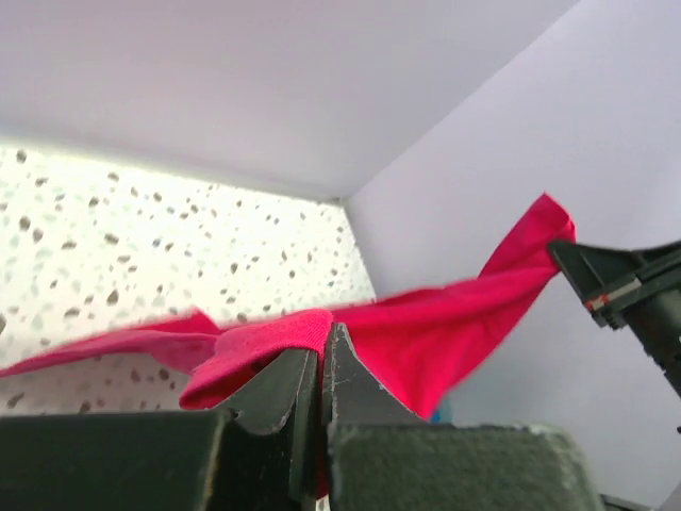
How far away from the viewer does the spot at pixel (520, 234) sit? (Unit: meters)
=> ~0.488 m
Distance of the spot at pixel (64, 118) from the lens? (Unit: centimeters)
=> ~64.7 cm
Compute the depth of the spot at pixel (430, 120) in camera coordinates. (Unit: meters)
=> ~0.988 m
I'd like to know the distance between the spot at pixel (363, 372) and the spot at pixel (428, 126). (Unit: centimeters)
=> ~99.1 cm
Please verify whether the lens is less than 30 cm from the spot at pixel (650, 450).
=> no
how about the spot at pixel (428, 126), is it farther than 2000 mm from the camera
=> no
